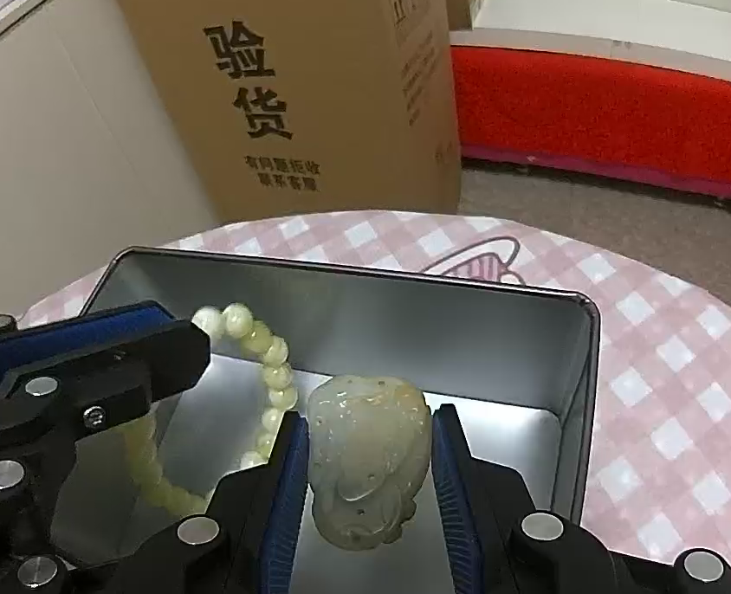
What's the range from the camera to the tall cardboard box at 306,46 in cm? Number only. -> 70.2
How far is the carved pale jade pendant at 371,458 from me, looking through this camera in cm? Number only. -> 11.6
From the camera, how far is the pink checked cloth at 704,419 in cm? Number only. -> 15.9
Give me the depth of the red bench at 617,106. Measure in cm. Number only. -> 96.4
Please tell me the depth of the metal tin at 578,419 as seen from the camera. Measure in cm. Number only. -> 11.0
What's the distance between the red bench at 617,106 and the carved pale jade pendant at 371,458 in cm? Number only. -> 108.1
